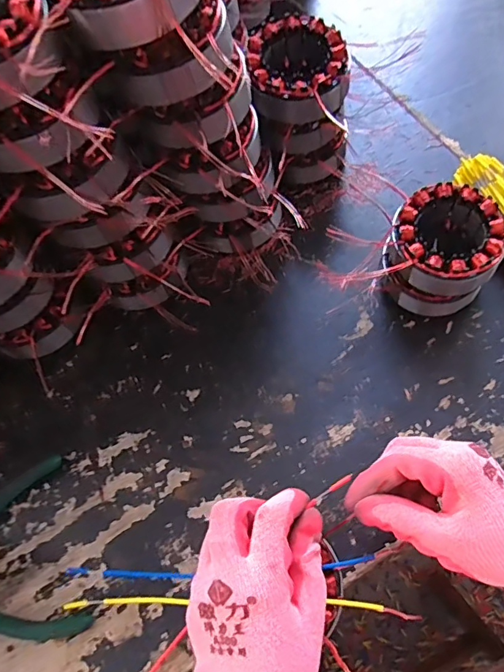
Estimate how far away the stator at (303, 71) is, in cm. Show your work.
Edge pixels: (297, 14), (297, 124)
Real size ≈ 9.2 cm
Size in pixels = 124 - 14 = 110 px
Focal length ≈ 470 px
Distance = focal length · real size / size in pixels = 470 · 9.2 / 110 = 39.3 cm
